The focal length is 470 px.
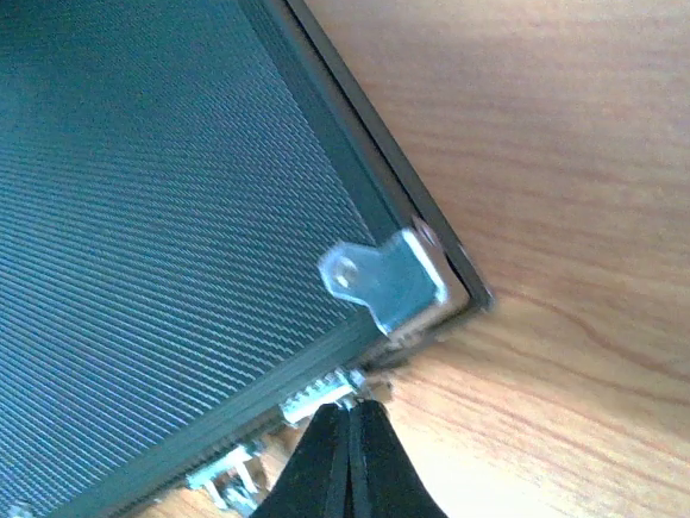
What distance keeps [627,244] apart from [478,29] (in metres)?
0.085

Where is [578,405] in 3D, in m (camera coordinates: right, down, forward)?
(0.065, 0.041, 0.129)

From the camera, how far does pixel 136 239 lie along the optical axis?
128mm

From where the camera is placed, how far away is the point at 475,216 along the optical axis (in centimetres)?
15.0

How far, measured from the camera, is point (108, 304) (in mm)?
131

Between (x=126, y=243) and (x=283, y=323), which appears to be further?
(x=126, y=243)

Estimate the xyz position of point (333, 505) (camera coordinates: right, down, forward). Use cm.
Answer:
(-0.2, 3.3, 6.2)

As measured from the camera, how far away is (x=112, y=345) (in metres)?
0.128

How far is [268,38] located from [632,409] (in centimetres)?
13.4

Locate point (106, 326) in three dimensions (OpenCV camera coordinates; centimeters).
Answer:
(-6.7, 1.9, 13.0)

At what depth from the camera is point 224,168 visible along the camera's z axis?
115mm

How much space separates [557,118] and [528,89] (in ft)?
0.044

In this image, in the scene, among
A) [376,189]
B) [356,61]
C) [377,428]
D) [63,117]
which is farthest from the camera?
[356,61]

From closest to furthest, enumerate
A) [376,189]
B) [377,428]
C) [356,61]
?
1. [377,428]
2. [376,189]
3. [356,61]

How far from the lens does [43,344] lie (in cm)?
14.2

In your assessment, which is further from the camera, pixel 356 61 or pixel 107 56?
pixel 356 61

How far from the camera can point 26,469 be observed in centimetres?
13.9

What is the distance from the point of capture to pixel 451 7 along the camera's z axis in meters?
0.162

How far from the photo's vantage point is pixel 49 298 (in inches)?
5.64

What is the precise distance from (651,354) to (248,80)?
12.6 cm

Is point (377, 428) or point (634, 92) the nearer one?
point (377, 428)

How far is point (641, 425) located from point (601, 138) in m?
0.080
